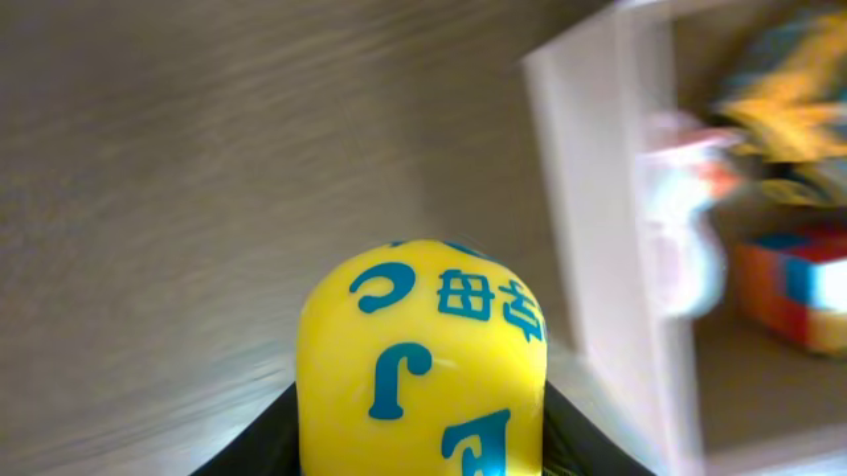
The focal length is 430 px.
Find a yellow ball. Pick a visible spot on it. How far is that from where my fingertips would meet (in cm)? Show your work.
Where the fingertips would meet: pixel (420, 390), depth ≈ 9.5 cm
Yellow ball: pixel (421, 337), depth ≈ 6.7 cm
Forward = object depth − fingertip depth = 6.7 − 9.5 = -2.8 cm
Right of the fingertips ≈ 0.0 cm
Down from the fingertips ≈ -1.8 cm
Straight-line distance = √(forward² + right² + down²) = √((-2.8)² + 0.0² + (-1.8)²) = 3.3 cm
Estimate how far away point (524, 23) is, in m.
0.224
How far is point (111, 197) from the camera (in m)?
0.239
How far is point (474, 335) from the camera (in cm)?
6.8
